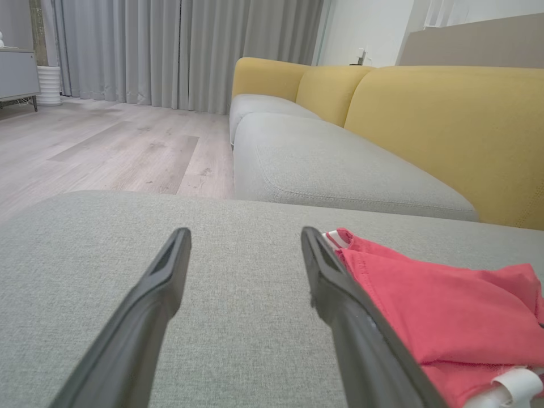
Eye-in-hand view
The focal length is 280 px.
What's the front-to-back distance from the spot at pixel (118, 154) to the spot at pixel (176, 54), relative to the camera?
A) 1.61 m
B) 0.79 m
A) 1.61 m
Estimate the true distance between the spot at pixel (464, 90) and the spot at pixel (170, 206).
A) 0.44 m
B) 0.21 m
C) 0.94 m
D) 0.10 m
C) 0.94 m
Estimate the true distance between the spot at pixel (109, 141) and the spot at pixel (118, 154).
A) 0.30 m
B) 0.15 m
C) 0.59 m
A) 0.30 m
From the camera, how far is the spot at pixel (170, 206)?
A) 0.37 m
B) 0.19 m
A) 0.37 m
